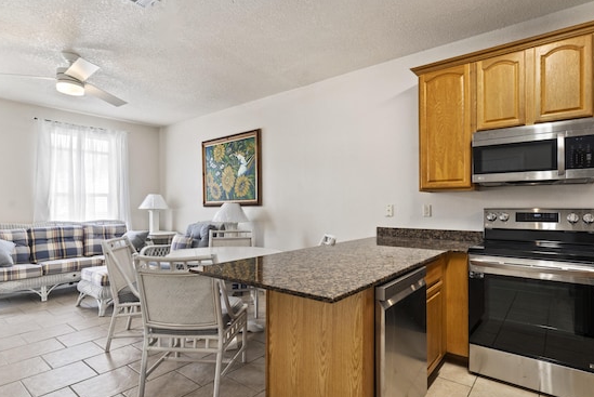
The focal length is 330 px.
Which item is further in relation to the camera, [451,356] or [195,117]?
[195,117]

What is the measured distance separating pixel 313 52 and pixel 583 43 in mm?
2031

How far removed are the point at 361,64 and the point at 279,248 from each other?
7.91ft

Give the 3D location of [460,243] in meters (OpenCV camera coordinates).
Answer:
(1.35, 0.38, 2.63)

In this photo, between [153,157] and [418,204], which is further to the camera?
[153,157]

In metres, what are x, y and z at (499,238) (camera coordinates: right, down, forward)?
(1.62, 0.32, 2.54)

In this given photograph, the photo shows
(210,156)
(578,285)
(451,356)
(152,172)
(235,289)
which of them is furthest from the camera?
(152,172)

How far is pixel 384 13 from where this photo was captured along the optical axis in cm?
248

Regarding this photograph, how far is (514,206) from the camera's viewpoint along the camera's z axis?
8.24 feet

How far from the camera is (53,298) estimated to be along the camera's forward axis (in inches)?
175

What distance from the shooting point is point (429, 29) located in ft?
8.80

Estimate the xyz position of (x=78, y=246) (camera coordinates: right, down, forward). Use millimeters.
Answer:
(-3106, 688, 4865)

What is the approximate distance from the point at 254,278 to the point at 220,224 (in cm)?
329

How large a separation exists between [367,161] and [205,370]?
7.76 ft

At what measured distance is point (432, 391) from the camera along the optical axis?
205cm

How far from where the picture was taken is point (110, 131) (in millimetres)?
5663

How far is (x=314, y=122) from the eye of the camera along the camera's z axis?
153 inches

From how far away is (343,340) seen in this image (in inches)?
55.8

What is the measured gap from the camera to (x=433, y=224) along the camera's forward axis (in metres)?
2.94

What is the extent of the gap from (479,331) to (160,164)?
19.1 feet

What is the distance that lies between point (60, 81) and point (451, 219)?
379 centimetres

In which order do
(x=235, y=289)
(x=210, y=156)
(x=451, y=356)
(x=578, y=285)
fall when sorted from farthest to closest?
(x=210, y=156) > (x=235, y=289) > (x=451, y=356) > (x=578, y=285)
